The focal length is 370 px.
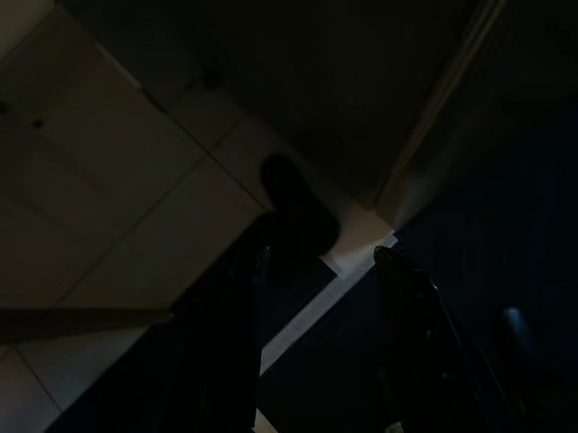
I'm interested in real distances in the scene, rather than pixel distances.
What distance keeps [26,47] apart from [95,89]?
0.220 m

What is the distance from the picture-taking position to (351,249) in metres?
0.657

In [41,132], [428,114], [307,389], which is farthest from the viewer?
[41,132]

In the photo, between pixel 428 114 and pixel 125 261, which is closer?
pixel 428 114

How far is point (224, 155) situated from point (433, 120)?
51.6 cm

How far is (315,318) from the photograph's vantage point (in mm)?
640

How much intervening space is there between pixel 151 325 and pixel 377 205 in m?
0.469

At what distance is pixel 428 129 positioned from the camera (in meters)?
0.289

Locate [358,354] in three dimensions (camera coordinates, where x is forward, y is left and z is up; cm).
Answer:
(61.9, -11.3, -23.5)

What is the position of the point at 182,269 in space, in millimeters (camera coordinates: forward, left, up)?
(702, 207, -103)

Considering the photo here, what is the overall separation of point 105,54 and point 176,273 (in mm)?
547

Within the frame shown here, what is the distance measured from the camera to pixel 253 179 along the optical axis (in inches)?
27.83

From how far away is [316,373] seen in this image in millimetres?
621

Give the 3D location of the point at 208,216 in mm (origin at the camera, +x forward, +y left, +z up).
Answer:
(712, 161, -3)

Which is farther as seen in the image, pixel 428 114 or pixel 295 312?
pixel 295 312

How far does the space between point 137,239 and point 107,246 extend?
0.231 feet

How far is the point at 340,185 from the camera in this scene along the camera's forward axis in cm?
67.0

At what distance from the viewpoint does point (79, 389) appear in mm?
695

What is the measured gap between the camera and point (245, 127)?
0.730 meters

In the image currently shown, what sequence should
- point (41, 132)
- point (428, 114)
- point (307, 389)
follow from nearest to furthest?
point (428, 114)
point (307, 389)
point (41, 132)

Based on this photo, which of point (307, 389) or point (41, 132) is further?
point (41, 132)

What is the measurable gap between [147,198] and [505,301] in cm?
68.4

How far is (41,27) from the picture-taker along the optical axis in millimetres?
875
